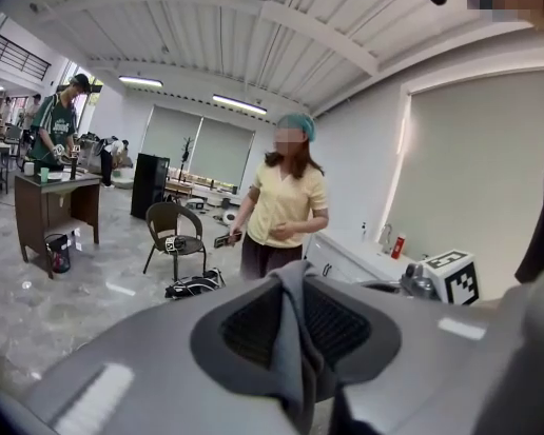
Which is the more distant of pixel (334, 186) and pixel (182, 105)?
That would be pixel (182, 105).

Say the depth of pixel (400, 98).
Pixel (400, 98) sits about 3.6 feet away.

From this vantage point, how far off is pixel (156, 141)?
Approximately 11.9 feet.

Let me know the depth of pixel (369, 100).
5.1 feet or so.

